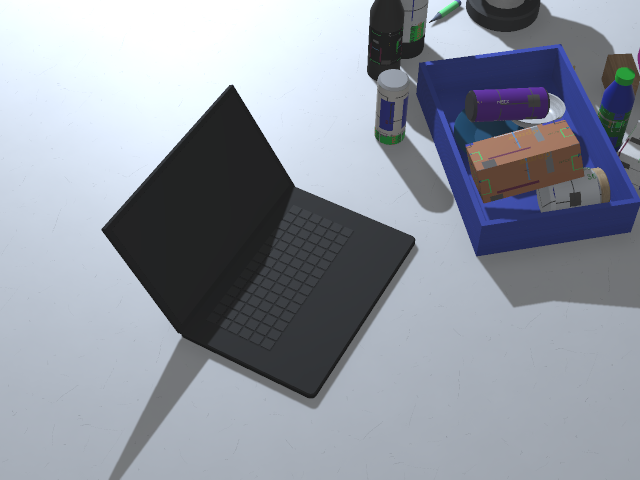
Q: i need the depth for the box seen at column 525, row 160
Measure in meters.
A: 1.74 meters
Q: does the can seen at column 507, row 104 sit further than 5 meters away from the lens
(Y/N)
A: N
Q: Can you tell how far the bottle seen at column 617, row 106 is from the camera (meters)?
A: 1.84 meters
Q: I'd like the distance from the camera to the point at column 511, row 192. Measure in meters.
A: 1.77 meters
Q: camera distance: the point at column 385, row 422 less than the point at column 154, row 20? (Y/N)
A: Y
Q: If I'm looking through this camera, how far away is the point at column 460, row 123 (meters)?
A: 1.95 meters
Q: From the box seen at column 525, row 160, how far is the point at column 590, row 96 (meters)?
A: 0.36 meters
